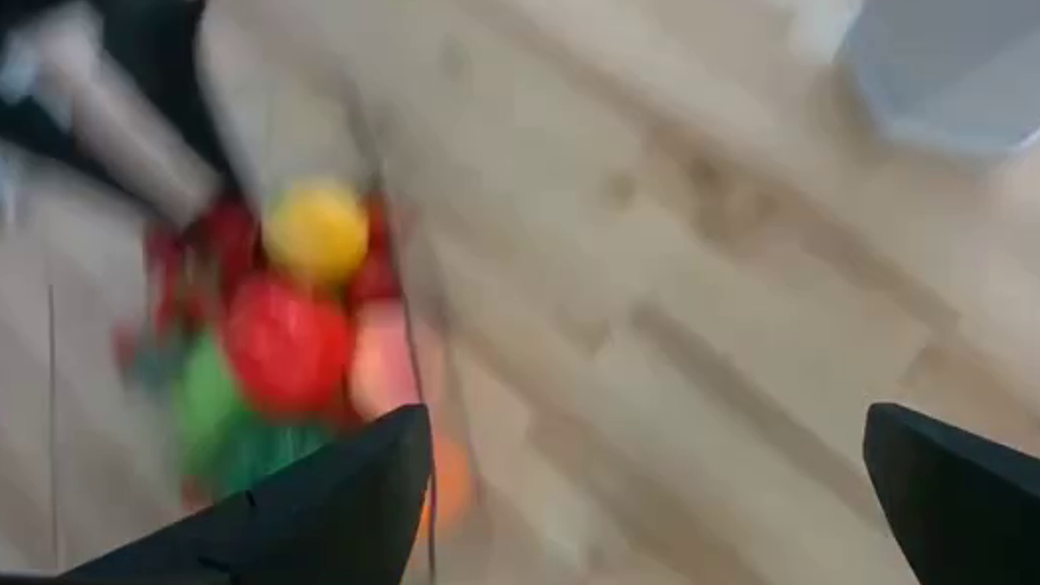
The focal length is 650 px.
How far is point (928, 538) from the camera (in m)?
0.092
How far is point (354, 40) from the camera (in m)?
0.421
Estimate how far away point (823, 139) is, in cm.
37.1
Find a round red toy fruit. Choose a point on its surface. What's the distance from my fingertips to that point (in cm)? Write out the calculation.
Where the fingertips would meet: at (669, 429), depth ≈ 10.9 cm
Round red toy fruit: at (285, 331), depth ≈ 29.0 cm
Forward = object depth - fingertip depth = 29.0 - 10.9 = 18.1 cm
Right of the fingertips ≈ -15.5 cm
Down from the fingertips ≈ -1.3 cm
Total distance = sqrt(forward^2 + right^2 + down^2) = sqrt(18.1^2 + (-15.5)^2 + (-1.3)^2) = 23.9 cm
